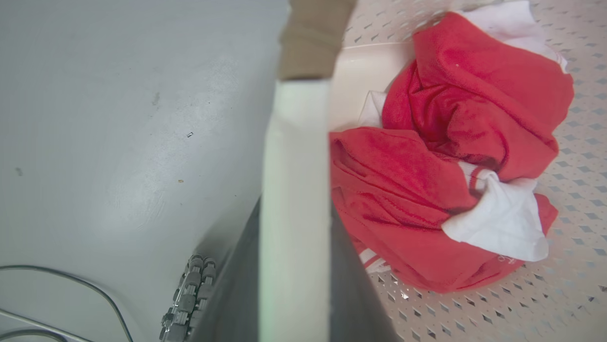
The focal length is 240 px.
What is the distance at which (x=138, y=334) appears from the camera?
1.422 feet

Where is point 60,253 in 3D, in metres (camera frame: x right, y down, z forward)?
(-0.393, 0.134, 0.371)

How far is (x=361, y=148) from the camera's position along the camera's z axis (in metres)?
0.201

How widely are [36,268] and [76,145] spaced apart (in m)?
0.213

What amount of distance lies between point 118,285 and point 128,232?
105 millimetres

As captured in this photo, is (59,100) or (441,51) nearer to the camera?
(441,51)

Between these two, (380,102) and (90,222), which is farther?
(90,222)

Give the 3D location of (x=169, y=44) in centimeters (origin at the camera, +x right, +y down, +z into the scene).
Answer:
(-20.1, -19.0, 35.0)

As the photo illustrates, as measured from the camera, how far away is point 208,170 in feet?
1.266

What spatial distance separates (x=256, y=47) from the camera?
1.215 feet

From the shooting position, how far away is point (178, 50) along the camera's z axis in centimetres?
35.4

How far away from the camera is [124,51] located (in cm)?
34.2

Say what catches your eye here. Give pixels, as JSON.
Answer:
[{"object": "clothes", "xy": [445, 157]}, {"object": "pale basket wall", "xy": [364, 74]}]

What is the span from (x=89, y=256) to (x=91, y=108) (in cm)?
23.7

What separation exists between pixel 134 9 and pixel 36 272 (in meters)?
0.445

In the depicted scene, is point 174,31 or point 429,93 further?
point 174,31

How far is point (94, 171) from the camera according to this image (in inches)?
14.39

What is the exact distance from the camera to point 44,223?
360 mm
